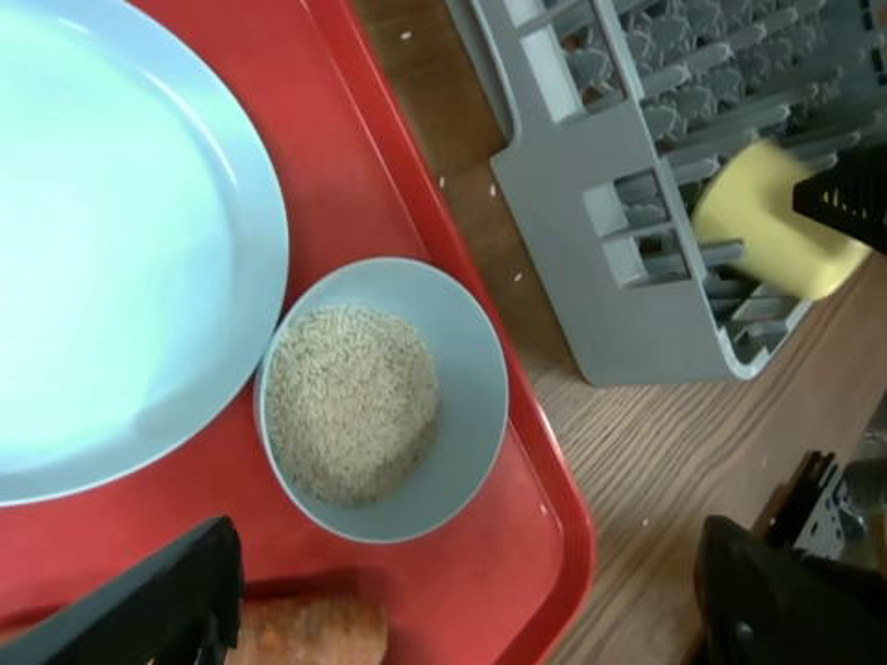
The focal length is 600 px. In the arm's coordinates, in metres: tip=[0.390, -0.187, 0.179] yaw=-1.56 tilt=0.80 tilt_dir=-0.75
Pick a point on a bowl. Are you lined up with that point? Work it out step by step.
Bowl: at (396, 285)
Spot straight below the gripper: (206, 444)
Gap right in the picture ≈ 0.075 m
Gap up in the picture ≈ 0.072 m
Picture right, in the arm's axes = (cos(yaw), sin(yaw)) = (cos(-1.56), sin(-1.56)) = (0.011, -1.000)
Picture up, in the arm's axes = (-sin(yaw), cos(yaw)) = (1.000, 0.011)
Move = gap right · picture right + gap up · picture up = 0.075 · (0.011, -1.000) + 0.072 · (1.000, 0.011) = (0.073, -0.074) m
Target = tip + move = (0.390, -0.187) + (0.073, -0.074) = (0.463, -0.261) m
Length of the move = √(0.073² + (-0.074)²) = 0.104 m
Lined up (within 0.02 m)? 0.104 ≥ 0.02, so no
